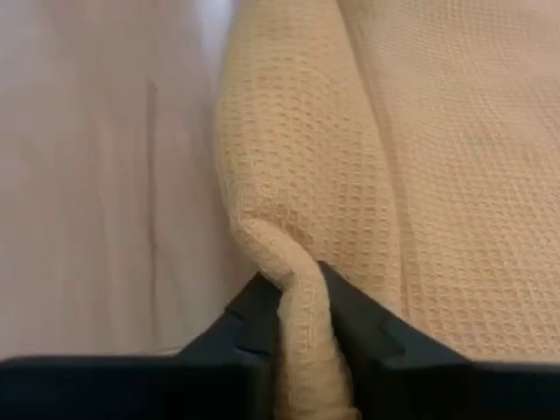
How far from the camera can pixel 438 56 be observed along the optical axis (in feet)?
0.599

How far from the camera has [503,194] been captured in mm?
155

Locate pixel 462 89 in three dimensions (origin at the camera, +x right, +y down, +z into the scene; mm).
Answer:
(84, -56, 177)

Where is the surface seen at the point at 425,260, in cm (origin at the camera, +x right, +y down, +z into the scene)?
(5.1, 1.8, 13.5)

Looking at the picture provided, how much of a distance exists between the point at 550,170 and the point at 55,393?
0.621 feet

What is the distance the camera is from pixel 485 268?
0.453 feet

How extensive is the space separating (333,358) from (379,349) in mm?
17

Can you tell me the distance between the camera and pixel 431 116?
0.168 m

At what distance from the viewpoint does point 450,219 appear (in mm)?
146

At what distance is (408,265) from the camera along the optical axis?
5.25 inches

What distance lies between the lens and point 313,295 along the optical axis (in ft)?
0.273

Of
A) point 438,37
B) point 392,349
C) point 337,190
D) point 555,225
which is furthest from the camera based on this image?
point 438,37

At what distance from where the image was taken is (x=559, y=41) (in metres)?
0.196

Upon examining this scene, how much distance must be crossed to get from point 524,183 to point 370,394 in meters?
0.135

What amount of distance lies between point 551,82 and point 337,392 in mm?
185

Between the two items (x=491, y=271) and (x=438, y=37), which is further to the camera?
(x=438, y=37)

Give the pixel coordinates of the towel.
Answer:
[298, 286]

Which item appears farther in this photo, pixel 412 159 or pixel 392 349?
pixel 412 159
